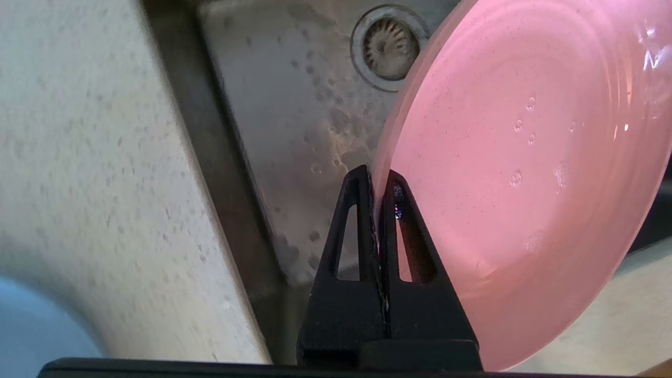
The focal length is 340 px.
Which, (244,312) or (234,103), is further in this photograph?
(234,103)

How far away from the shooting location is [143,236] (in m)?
0.225

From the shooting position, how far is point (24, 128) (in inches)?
8.10

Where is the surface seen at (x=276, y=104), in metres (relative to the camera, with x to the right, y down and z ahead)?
(-0.079, -0.114, 0.443)

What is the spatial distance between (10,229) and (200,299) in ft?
0.400

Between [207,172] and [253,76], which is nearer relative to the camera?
[207,172]

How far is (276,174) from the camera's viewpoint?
0.456 m

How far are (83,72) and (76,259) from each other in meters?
0.118

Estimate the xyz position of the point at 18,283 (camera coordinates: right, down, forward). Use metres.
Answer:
(-0.198, 0.056, 0.210)

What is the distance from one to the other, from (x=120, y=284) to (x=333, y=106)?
324 millimetres

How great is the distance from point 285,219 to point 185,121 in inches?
10.02

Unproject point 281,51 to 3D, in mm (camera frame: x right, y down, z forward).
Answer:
(-72, -182, 437)

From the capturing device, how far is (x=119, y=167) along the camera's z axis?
0.218 meters

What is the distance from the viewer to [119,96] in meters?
0.214

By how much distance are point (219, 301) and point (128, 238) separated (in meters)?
0.074

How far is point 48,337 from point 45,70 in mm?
167

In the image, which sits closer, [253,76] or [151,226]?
[151,226]

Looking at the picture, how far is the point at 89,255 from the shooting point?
0.220 meters

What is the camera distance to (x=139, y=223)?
0.223m

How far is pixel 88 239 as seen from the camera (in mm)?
218

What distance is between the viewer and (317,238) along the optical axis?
475mm
